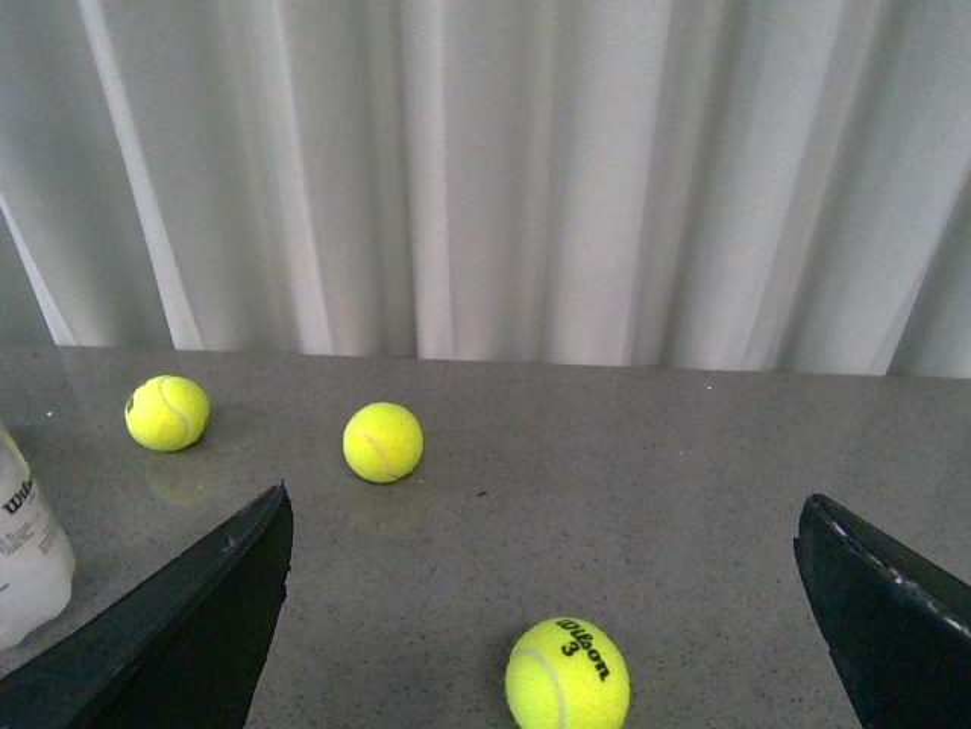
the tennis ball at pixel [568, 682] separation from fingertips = 0.250 m
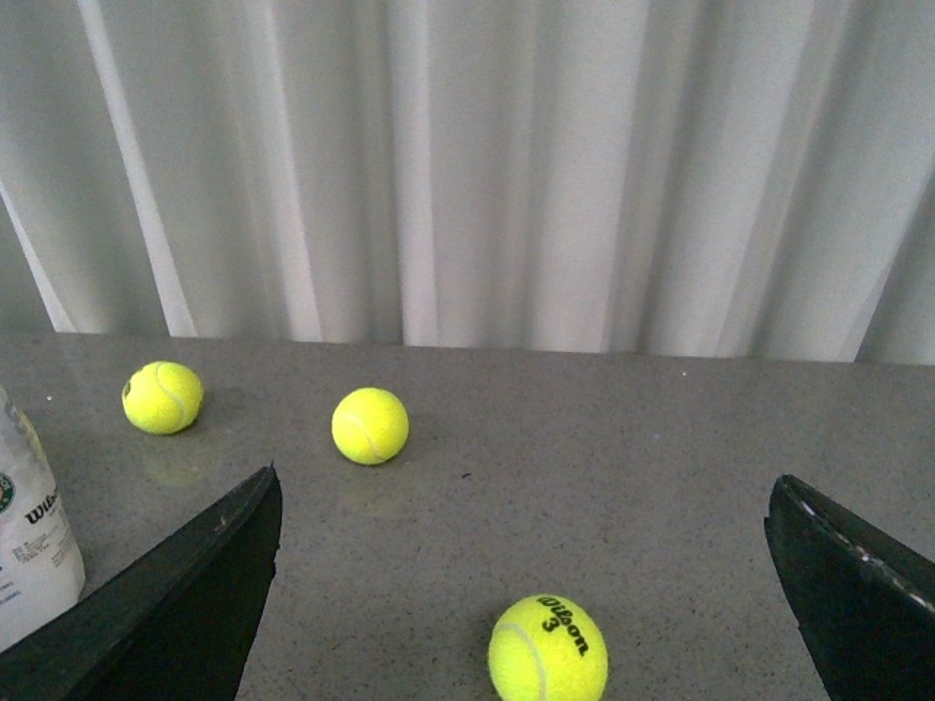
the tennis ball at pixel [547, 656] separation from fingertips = 0.250 m
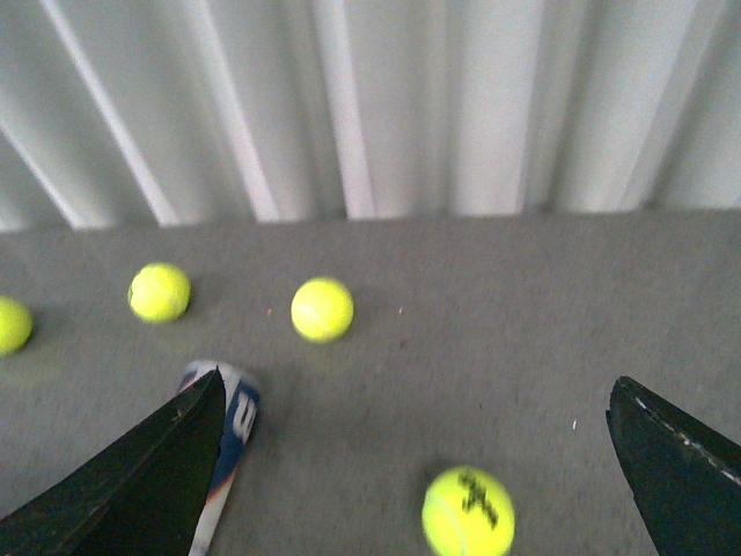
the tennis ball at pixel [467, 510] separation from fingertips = 0.268 m
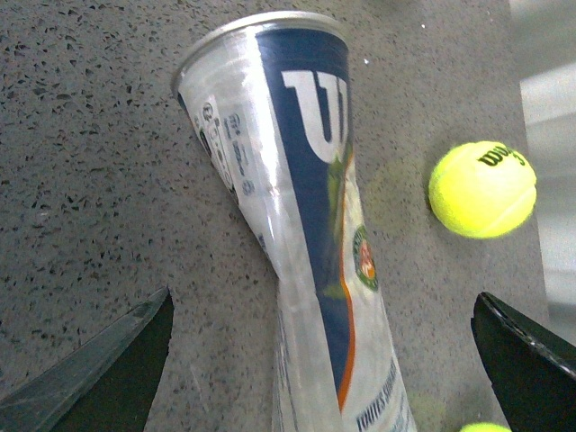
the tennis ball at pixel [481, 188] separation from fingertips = 0.171 m
